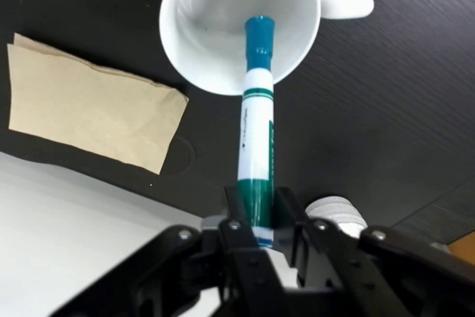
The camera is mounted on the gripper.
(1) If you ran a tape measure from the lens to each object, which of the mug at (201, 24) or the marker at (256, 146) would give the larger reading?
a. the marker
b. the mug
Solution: b
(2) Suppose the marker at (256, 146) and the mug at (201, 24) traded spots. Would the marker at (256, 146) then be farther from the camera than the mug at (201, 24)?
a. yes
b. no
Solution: a
